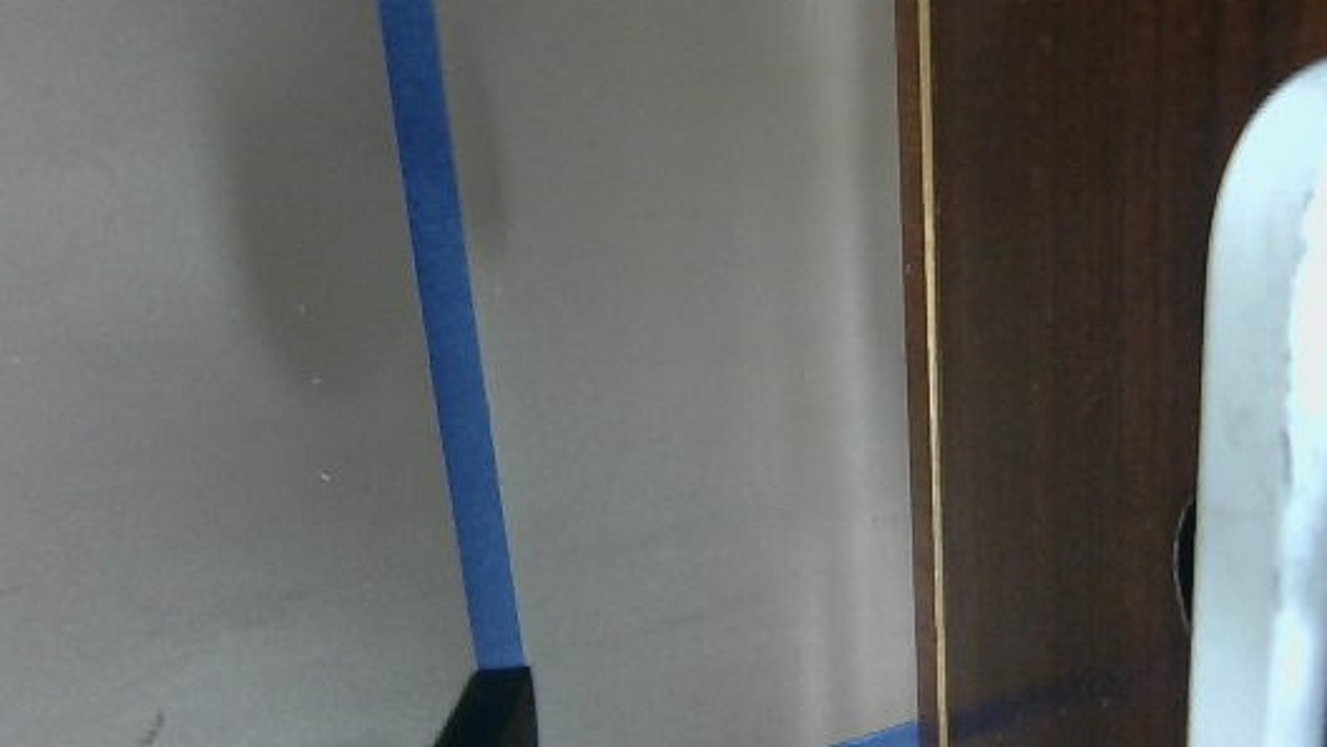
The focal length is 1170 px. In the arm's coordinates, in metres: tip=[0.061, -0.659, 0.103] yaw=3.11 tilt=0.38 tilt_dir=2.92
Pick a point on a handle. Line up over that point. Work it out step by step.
Handle: at (1275, 413)
Where the gripper would land: (670, 447)
Offset right in the image ≈ 0.024 m
Offset up in the image ≈ 0.049 m
Image right, in the arm's axes = (cos(yaw), sin(yaw)) = (cos(3.11), sin(3.11)) = (-1.000, 0.032)
Image up, in the arm's axes = (-sin(yaw), cos(yaw)) = (-0.032, -1.000)
Move = offset right × image right + offset up × image up = 0.024 × (-1.000, 0.032) + 0.049 × (-0.032, -1.000) = (-0.026, -0.048) m
New position = tip + move = (0.061, -0.659) + (-0.026, -0.048) = (0.035, -0.707) m
Distance to move = √((-0.026)² + (-0.048)²) = 0.055 m
Lined up to begin with (within 0.02 m)? 0.055 ≥ 0.02, so no
